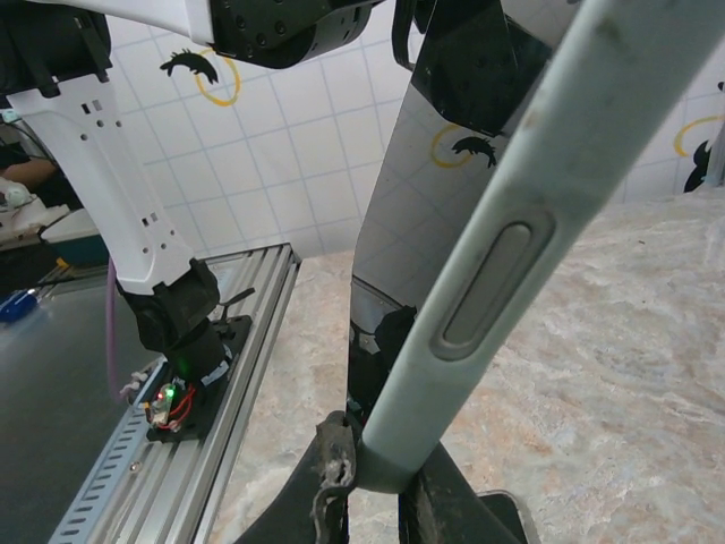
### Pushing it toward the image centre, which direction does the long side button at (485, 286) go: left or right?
Left

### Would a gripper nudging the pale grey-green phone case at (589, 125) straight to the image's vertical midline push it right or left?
Left

